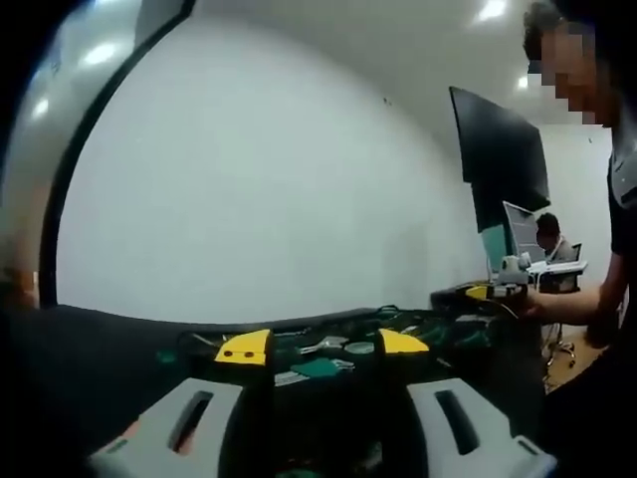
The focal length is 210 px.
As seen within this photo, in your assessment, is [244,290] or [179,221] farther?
[244,290]

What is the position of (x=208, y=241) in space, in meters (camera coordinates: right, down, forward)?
(-0.334, 0.009, 0.555)

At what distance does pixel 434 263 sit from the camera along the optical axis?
4.378ft

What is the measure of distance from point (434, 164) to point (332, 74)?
3.842 feet

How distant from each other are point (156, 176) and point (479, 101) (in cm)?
111.7

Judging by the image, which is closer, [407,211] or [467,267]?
[407,211]

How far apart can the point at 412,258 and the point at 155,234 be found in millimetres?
1233

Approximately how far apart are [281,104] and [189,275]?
0.782 metres

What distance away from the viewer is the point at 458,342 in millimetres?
236

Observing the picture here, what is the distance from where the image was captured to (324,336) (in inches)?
13.92

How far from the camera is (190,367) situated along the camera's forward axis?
6.46 inches

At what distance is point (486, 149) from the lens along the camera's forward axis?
1.686 ft

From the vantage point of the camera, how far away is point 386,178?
3.737ft

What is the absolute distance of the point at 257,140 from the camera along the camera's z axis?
2.299 ft

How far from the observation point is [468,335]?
0.825 feet

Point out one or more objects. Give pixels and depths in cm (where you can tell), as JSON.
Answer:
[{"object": "black screen", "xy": [498, 149]}, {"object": "white wall", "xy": [278, 179], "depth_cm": 73.3}, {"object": "open black toolbox", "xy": [327, 344], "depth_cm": 30.0}, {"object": "desk", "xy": [563, 268]}]

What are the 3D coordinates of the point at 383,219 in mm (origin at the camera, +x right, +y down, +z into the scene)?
(312, -98, 1056)

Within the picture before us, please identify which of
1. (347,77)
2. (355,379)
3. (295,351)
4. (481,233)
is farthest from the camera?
(347,77)
